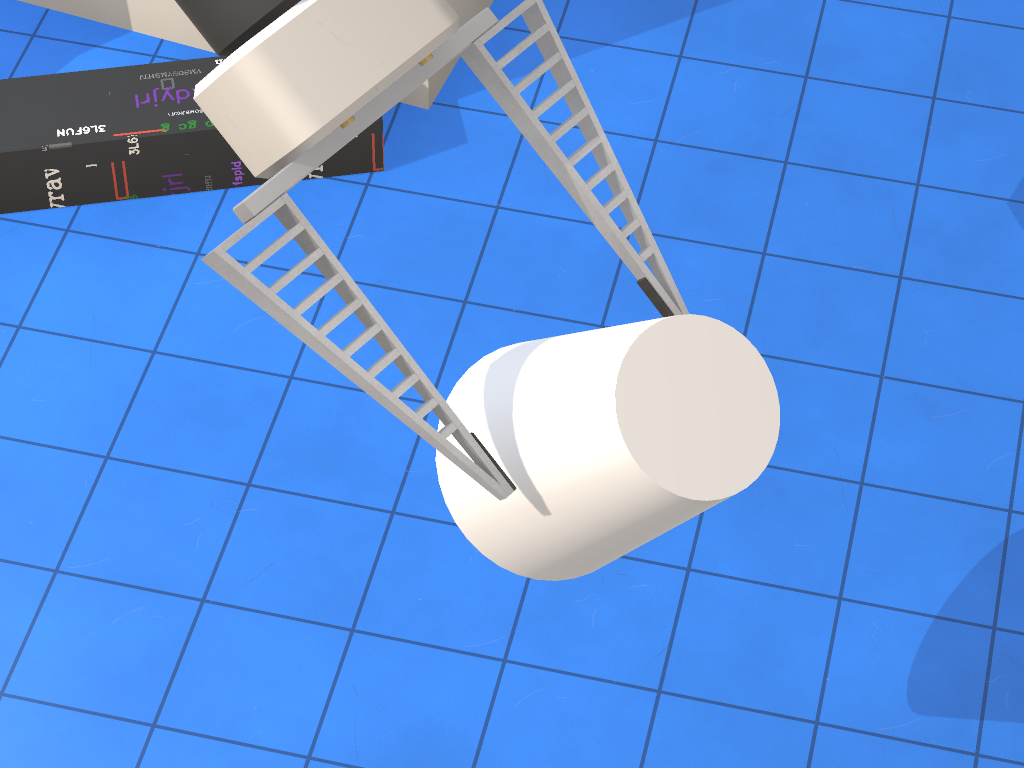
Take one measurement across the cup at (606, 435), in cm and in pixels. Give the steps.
Physical span ≈ 7.0 cm
Edge pixels: (557, 336), (657, 536)
Span in the image = √((657 − 557)² + (536 − 336)²) = 224 px
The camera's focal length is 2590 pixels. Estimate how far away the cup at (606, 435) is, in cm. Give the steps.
Distance = focal length × physical span ÷ span in the image = 2590 × 7.0 ÷ 224 = 80.9 cm
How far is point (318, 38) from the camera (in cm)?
75.9
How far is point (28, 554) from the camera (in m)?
1.008
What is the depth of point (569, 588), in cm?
100.1
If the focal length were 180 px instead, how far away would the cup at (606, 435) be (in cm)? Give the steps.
Distance = focal length × physical span ÷ span in the image = 180 × 7.0 ÷ 224 = 5.6 cm
